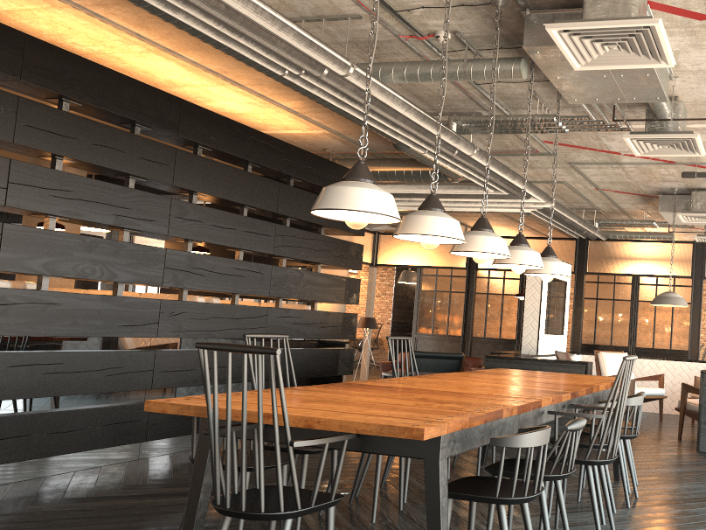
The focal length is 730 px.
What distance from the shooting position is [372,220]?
329cm

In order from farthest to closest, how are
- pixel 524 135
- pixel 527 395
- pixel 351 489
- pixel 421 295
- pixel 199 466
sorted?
1. pixel 421 295
2. pixel 524 135
3. pixel 351 489
4. pixel 527 395
5. pixel 199 466

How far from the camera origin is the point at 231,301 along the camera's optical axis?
705cm

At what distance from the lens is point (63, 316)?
218 inches

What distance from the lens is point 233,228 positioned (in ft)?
22.3

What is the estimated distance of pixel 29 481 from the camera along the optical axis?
5388mm

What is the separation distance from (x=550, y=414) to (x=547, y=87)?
3046 mm

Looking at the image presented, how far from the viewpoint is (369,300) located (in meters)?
13.7

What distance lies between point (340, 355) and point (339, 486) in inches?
121

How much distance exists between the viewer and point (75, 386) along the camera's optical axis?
5.61 meters

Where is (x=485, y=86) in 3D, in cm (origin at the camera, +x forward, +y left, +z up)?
(595, -105, 147)

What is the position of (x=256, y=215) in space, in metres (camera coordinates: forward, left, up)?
(8.96, 1.01, 0.55)

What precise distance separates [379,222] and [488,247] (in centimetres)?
103

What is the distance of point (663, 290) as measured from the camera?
11885 millimetres

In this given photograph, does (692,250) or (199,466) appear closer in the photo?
(199,466)

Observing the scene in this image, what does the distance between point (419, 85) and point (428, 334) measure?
8532mm

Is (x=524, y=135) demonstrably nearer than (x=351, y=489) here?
No

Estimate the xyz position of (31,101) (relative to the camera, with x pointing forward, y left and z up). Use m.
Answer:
(5.30, 1.87, 1.00)

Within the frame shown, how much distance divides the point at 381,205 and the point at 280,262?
4.64 metres

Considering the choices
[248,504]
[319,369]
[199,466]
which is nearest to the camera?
[248,504]

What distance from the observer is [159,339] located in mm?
6260

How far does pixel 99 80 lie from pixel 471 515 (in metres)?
4.03
